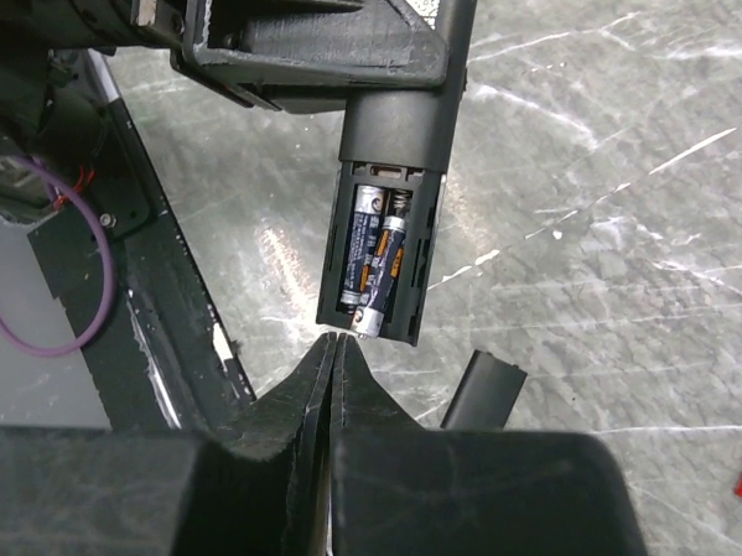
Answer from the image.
The dark battery seen at 368,204 lies ahead of the gripper tips, along the gripper axis, by 1.9 inches.
